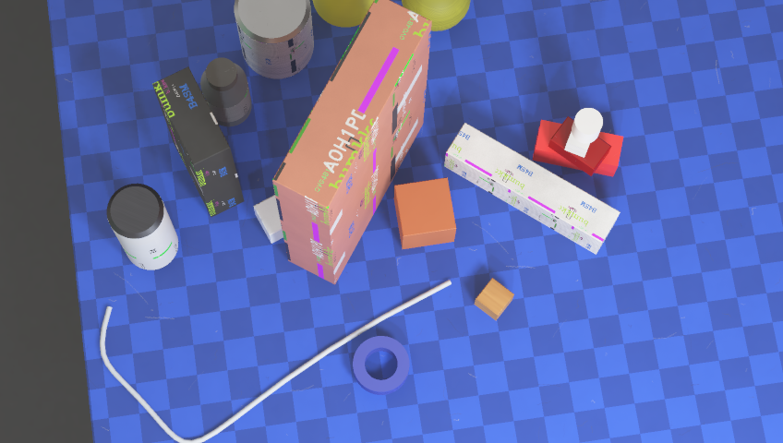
In the actual world, point [689, 276] is how far from the box located at [354, 139]?
=> 0.44 metres
depth of the block located at [425, 213]
=> 1.72 metres
Can you tell how much farther the camera is from point [481, 186] than from the box located at [354, 139]?
=> 0.28 metres
From where this photo was taken, how far away is the can located at [275, 35]?
=> 1.71 metres
I want to know how far point [240, 94] is from the camera.
=> 1.73 metres
What's the distance from my viewpoint to point [300, 316]?
=> 1.75 metres
Please report the distance between the lens and point [498, 149].
=> 1.74 metres
